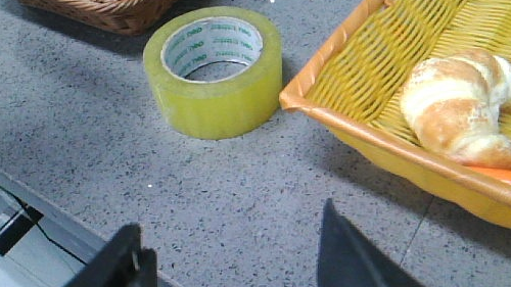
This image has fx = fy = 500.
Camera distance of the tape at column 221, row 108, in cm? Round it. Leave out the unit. 37
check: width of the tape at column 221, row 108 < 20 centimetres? yes
